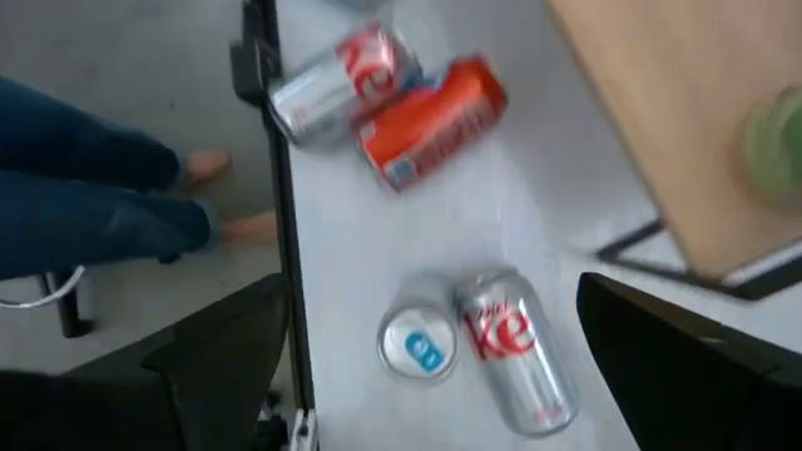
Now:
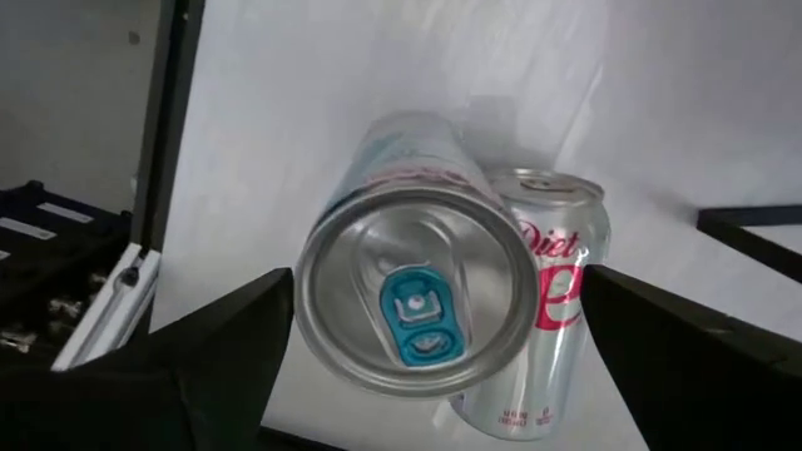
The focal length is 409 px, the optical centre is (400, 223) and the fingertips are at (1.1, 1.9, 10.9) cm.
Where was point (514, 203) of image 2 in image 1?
[472, 296]
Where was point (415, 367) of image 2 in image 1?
[430, 373]
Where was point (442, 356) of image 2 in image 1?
[437, 363]
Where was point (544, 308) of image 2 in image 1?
[513, 342]
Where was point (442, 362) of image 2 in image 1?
[438, 368]
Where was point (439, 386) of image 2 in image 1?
[440, 378]
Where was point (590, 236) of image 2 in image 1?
[519, 295]
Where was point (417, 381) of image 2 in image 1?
[433, 379]
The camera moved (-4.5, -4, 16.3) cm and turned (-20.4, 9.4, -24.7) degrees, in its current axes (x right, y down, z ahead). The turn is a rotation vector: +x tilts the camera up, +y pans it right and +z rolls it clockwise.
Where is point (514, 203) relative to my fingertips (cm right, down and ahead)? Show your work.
In image 1: (472, 296)
Lens distortion: small
With the camera's turn undone = (472, 296) rotated by (20.4, -9.4, 24.7) degrees = (400, 162)
Shift in x = 400 - 514 = -114 px
Pixels from centre = 400 - 400 = 0 px
Depth = (focal length · move right - pixels from centre · move ahead) / shift = (409 · (-4.5) - 0 · 16.3) / (-114) = (-1840.5 - 0) / (-114) = -1840.5 / (-114) = 16.1 cm
Right of the camera = (x - centre x) · depth / focal length = (514 - 400) · 16.1 / 409 = 4.5 cm
Down from the camera = (y - centre y) · depth / focal length = (203 - 223) · 16.1 / 409 = -0.8 cm
From the fingertips = (right, down, depth) - fingertips = (4.5, -0.8, 16.1) - (1.1, 1.9, 10.9) = (3.4, -2.7, 5.2) cm
Between the fingers? no
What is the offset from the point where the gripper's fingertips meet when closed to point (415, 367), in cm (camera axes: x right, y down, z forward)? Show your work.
In image 1: (430, 373)
Lens distortion: small
With the camera's turn undone = (430, 373) rotated by (20.4, -9.4, 24.7) degrees = (332, 211)
Shift in y = 211 - 367 = -156 px
Pixels from centre = 211 - 223 = -12 px
Depth = (focal length · move down - pixels from centre · move ahead) / shift = (409 · (-4) - (-12) · 16.3) / (-156) = (-1636 - (-195.6)) / (-156) = -1440.4 / (-156) = 9.2 cm
Right of the camera = (x - centre x) · depth / focal length = (415 - 400) · 9.2 / 409 = 0.3 cm
Down from the camera = (y - centre y) · depth / focal length = (367 - 223) · 9.2 / 409 = 3.2 cm
From the fingertips = (right, down, depth) - fingertips = (0.3, 3.2, 9.2) - (1.1, 1.9, 10.9) = (-0.8, 1.3, -1.7) cm
Between the fingers? yes
